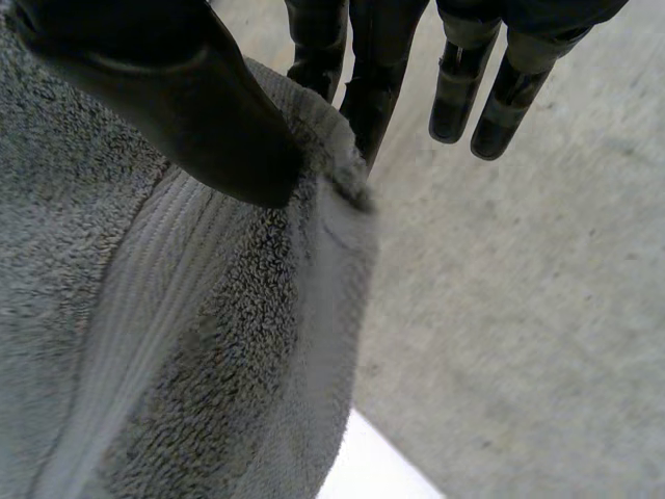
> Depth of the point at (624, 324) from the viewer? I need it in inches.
The camera is 21.7 in from the point at (624, 324).
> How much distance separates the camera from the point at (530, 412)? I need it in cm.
The depth is 58.7 cm.
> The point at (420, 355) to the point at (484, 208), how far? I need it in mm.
Somewhere around 255 mm.
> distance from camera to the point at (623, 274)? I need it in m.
It's roughly 0.556 m from the lens.
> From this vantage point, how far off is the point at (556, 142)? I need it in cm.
The camera is 60.8 cm from the point at (556, 142).
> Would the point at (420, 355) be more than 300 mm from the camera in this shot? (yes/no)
Yes.
